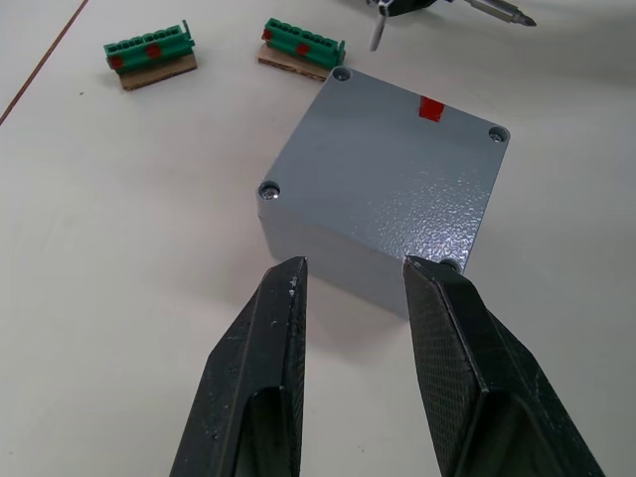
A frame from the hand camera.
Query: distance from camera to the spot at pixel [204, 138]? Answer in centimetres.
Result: 21.5 cm
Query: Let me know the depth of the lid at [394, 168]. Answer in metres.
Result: 0.145 m
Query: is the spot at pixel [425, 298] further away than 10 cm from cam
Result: no
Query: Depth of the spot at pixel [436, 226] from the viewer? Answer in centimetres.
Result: 13.6 cm
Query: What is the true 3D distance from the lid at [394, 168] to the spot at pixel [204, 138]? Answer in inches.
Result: 4.7 in
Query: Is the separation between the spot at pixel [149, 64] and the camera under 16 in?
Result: yes
